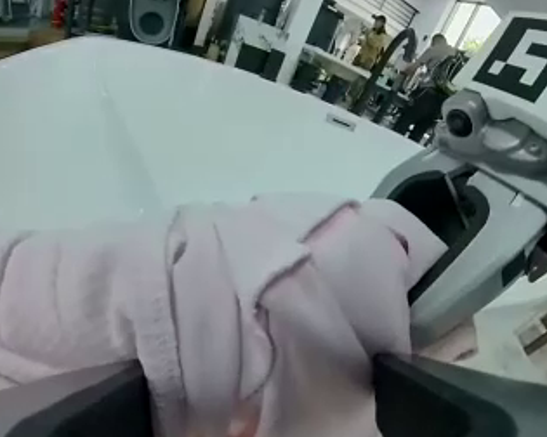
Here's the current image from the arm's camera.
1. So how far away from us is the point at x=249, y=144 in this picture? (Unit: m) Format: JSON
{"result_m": 0.727}
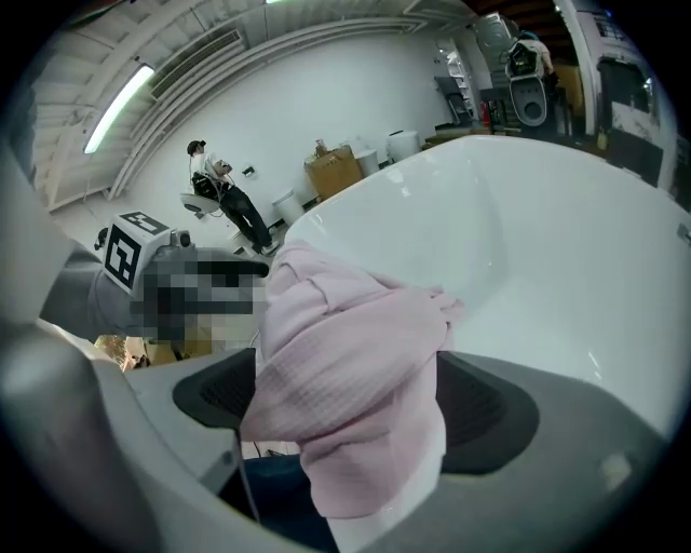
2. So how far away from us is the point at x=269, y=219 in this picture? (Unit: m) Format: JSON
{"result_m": 2.695}
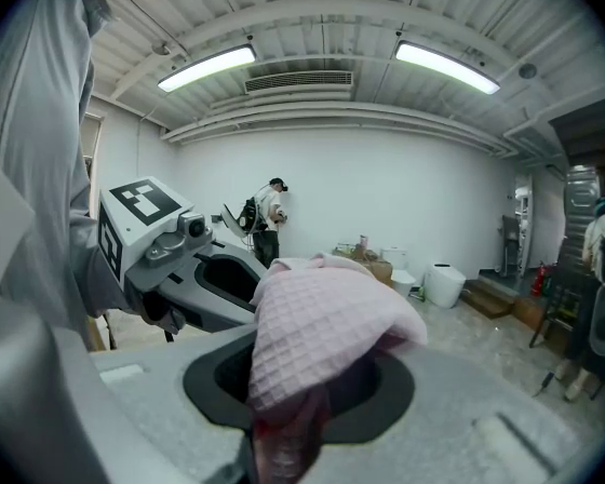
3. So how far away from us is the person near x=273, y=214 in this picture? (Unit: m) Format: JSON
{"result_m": 1.755}
